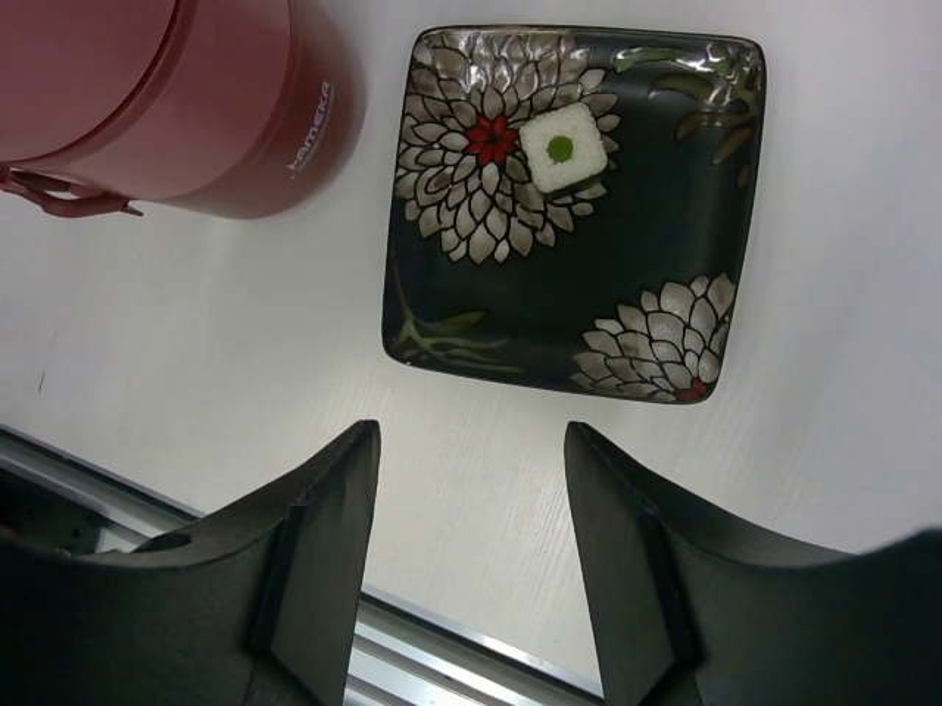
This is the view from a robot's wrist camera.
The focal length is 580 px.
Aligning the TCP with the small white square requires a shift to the right.
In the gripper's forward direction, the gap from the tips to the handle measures 145 millimeters.
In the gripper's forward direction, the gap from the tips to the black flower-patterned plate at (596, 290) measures 161 millimeters.
